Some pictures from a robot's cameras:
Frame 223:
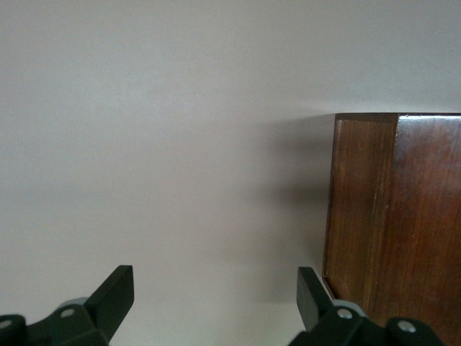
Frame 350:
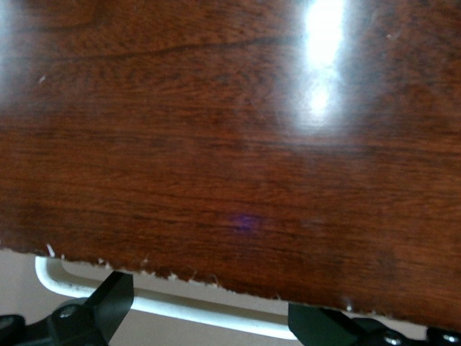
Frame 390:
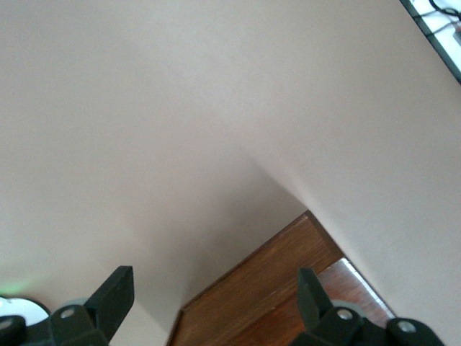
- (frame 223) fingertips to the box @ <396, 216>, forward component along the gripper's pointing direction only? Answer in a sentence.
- In the gripper's forward direction, the gap from the tips to the box @ <396, 216> measures 0.182 m.
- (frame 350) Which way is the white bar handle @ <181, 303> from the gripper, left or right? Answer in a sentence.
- The lateral correction needed for the white bar handle @ <181, 303> is to the left.
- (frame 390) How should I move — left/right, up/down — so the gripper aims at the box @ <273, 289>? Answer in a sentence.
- To line the gripper up with the box @ <273, 289>, it should move 0.067 m right and 0.118 m down.
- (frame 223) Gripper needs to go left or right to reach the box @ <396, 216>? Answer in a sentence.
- For alignment with the box @ <396, 216>, the direction of travel is right.
